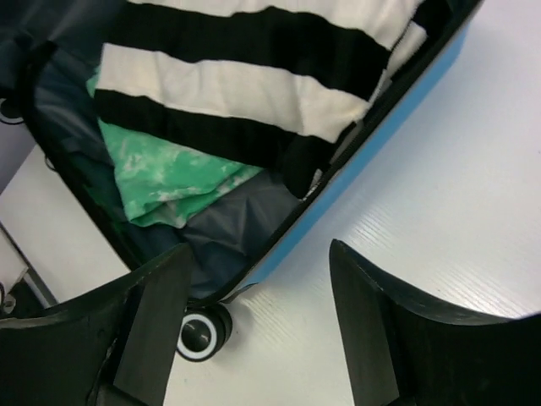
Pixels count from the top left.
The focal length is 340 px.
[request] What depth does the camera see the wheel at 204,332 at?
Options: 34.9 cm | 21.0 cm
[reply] 34.9 cm
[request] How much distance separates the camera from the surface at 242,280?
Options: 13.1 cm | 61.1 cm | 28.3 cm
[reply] 28.3 cm
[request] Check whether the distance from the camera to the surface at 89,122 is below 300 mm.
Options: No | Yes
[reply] No
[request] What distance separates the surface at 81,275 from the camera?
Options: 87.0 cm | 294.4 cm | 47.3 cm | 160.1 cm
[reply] 47.3 cm
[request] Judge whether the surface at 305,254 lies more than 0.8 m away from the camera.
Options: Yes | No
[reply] No
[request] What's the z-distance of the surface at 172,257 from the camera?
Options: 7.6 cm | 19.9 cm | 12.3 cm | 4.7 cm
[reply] 12.3 cm
